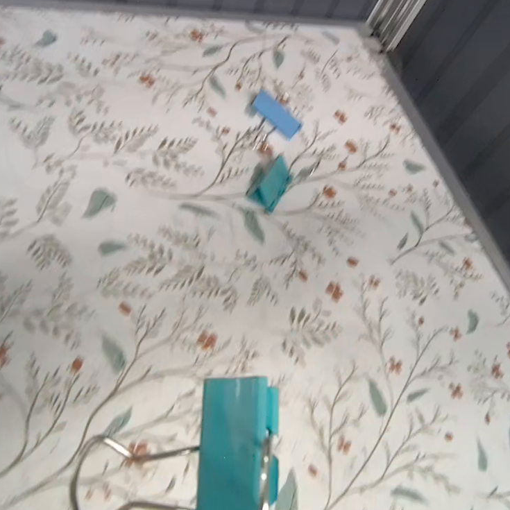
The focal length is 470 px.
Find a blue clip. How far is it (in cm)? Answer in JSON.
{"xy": [268, 108], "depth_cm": 46.4}
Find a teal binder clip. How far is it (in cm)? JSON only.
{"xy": [241, 403], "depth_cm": 12.3}
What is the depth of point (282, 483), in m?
0.324
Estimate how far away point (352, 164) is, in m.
0.493
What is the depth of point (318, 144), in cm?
48.7
